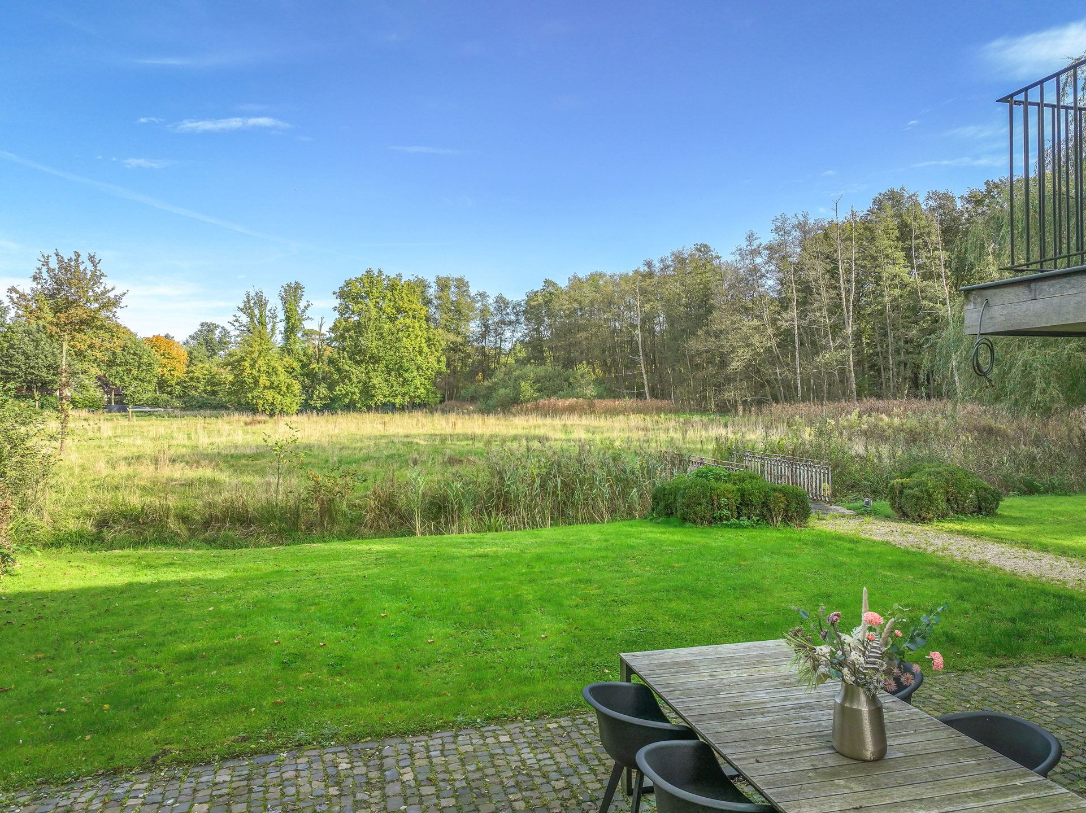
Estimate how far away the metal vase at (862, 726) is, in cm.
186.1
